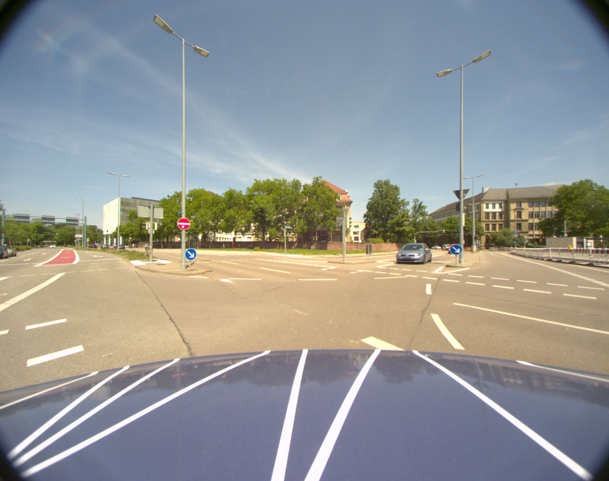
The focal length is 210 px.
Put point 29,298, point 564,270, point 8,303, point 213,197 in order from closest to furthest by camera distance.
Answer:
point 8,303 < point 29,298 < point 564,270 < point 213,197

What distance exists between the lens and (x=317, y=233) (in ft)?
218

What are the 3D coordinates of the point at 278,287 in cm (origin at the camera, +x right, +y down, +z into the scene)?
(-99, 160, 769)

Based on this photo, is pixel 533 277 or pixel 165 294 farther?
pixel 533 277

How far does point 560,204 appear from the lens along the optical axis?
217 ft

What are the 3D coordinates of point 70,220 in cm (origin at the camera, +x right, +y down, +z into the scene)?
(-5169, -493, 4706)

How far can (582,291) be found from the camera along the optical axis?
6528mm

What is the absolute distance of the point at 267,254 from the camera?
26531 millimetres

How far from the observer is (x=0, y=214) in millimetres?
47706

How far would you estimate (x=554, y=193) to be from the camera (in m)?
66.9

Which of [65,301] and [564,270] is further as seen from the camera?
[564,270]

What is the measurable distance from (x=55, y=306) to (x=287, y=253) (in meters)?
23.6

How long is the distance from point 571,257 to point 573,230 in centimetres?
8215

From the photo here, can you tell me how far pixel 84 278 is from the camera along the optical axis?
10417 millimetres

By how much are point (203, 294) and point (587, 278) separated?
50.4 ft

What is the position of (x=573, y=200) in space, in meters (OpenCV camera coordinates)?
(76.55, -12.06, 61.03)

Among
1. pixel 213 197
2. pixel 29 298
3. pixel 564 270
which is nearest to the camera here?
pixel 29 298

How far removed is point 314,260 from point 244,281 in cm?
1031

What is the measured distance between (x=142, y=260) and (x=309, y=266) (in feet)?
50.7

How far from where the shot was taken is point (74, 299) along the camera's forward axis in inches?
263

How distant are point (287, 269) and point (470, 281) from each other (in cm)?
860

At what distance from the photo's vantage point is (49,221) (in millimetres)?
44595

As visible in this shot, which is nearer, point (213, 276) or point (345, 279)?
point (345, 279)
